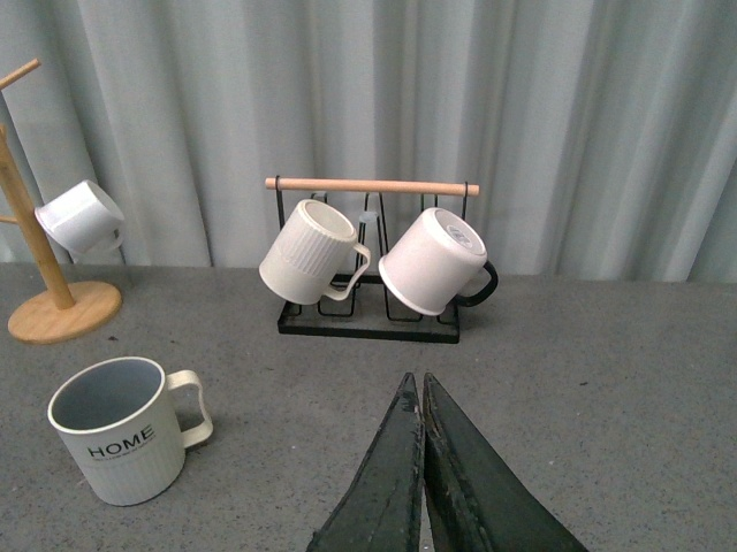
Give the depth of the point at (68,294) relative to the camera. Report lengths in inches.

Looks like 23.9 inches.

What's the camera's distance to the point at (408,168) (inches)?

It's about 26.5 inches away.

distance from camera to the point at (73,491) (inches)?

Maybe 15.2 inches.

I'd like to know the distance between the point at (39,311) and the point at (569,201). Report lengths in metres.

Close to 0.756 metres.

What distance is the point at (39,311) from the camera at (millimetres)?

Around 607 millimetres.

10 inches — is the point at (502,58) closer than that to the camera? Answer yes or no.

No

